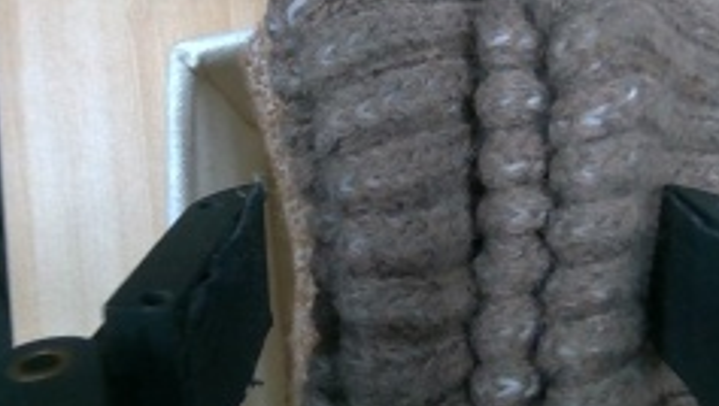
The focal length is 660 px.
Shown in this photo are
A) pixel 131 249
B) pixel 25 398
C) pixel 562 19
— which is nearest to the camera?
pixel 25 398

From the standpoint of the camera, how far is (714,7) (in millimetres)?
104

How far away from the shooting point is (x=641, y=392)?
0.081 meters

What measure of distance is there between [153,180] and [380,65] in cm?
17.4

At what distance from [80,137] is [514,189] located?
20.1 centimetres

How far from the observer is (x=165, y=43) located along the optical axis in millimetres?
249

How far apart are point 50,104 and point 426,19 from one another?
20.1 centimetres

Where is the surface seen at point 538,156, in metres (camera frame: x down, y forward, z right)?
(-0.007, 0.090, 0.025)

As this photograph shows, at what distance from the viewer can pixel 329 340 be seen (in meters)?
0.094

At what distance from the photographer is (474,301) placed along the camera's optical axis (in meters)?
0.093

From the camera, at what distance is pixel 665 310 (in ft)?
0.267

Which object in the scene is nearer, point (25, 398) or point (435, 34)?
point (25, 398)

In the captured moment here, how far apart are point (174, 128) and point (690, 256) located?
0.335 ft

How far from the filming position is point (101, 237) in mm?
244

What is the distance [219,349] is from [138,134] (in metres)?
0.184

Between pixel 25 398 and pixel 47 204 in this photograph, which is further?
pixel 47 204

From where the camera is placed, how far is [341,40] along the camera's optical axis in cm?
8.9

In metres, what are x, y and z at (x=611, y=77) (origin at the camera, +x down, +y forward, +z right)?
(-0.017, 0.086, 0.034)

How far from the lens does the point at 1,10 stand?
0.836 feet

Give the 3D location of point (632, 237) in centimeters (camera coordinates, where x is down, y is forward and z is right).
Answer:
(0.4, 7.8, 3.3)

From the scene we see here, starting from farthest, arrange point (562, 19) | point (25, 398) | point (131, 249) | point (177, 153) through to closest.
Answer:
1. point (131, 249)
2. point (177, 153)
3. point (562, 19)
4. point (25, 398)

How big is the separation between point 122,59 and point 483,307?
0.659ft
